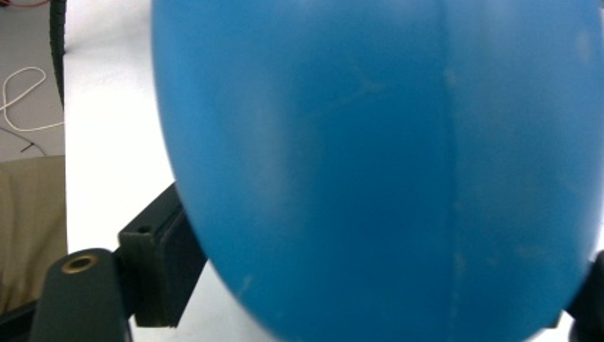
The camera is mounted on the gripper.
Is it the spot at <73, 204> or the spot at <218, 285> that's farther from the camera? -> spot at <73, 204>
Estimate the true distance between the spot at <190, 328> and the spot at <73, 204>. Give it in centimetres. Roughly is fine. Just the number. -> 12
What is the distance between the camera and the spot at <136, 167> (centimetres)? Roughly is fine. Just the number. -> 22
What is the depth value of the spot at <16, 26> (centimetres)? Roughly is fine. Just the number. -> 154
